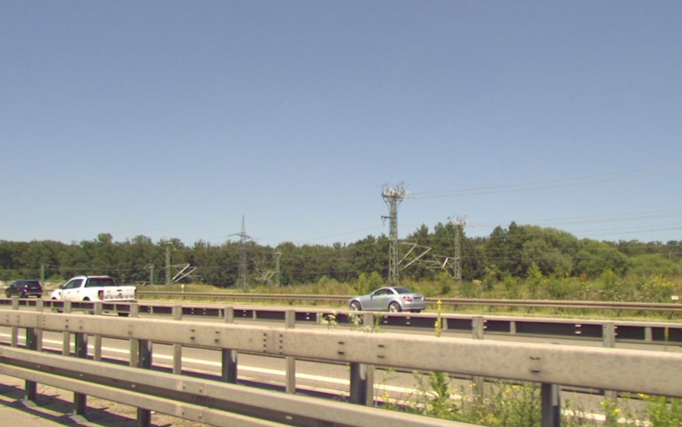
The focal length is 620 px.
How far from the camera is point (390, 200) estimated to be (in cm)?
6285

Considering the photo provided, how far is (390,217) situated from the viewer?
206 feet

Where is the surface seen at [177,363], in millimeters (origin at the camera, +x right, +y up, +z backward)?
(-3159, -2827, -11813)

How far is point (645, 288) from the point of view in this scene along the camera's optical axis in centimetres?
3023

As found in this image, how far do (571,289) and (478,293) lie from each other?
19.0ft

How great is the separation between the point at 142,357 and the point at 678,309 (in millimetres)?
20555

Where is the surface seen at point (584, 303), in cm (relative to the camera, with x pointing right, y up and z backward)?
(1051, -375, -2630)

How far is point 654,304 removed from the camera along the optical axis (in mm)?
24423

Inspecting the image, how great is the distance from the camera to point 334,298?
141 ft

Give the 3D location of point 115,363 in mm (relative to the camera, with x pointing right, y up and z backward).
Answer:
(-4302, -2787, -11703)

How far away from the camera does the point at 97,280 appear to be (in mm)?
26476

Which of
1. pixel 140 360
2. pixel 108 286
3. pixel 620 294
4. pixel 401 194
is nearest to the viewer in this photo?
pixel 140 360

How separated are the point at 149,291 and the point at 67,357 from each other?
13.0 m

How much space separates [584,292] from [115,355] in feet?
84.5

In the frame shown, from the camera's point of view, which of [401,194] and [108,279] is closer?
[108,279]

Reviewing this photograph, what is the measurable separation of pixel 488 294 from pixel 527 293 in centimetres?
218

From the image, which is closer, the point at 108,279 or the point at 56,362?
the point at 56,362

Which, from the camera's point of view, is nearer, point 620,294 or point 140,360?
point 140,360

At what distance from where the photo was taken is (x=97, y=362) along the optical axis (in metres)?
11.6

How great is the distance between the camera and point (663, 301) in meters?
27.4

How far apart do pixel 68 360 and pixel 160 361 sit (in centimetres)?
178

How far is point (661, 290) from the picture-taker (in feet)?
93.7

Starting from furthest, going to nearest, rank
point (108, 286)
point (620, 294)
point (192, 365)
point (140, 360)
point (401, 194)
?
point (401, 194), point (620, 294), point (108, 286), point (140, 360), point (192, 365)
